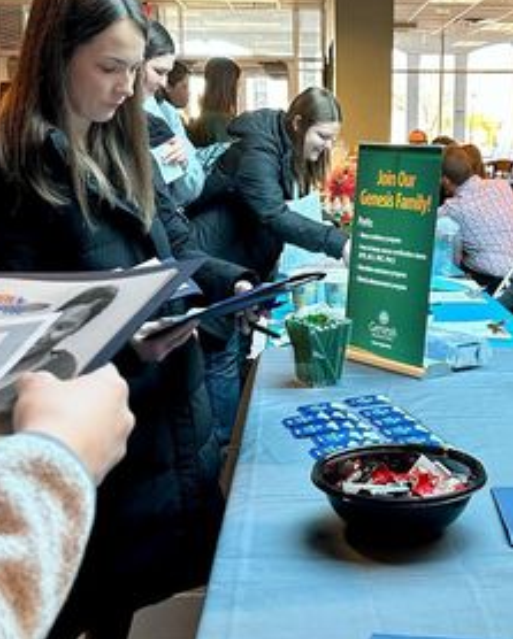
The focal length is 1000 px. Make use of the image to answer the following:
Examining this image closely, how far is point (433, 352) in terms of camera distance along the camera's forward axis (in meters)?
2.39

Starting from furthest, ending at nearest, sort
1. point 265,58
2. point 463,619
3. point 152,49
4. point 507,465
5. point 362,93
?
point 265,58 > point 362,93 > point 152,49 > point 507,465 > point 463,619

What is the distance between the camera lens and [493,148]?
1869 cm

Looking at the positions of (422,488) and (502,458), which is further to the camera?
(502,458)

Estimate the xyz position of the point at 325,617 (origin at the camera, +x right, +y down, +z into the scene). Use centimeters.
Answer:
(8, 35, 116)

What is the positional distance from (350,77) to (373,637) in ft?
32.7

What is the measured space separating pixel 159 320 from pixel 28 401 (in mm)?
681

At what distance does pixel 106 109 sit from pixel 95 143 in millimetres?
76

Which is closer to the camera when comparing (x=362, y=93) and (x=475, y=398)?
(x=475, y=398)

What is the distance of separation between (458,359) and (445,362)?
0.03 metres

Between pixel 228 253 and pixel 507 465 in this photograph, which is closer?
pixel 507 465

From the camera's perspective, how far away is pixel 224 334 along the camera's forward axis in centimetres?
256

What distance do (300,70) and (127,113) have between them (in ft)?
61.9

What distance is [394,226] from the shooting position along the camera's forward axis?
2.26 metres

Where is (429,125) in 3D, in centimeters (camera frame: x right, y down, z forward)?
(310, -349, 1788)

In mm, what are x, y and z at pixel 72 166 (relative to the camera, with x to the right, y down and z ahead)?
(-314, -264, 1795)

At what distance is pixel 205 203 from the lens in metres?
3.38

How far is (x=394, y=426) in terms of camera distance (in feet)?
5.99

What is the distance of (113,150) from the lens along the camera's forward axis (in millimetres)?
1948

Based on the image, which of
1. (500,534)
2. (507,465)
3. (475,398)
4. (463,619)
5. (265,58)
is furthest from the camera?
(265,58)

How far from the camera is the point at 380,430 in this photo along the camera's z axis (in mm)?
1808

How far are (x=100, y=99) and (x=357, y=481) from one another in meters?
0.87

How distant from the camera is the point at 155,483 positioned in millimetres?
1827
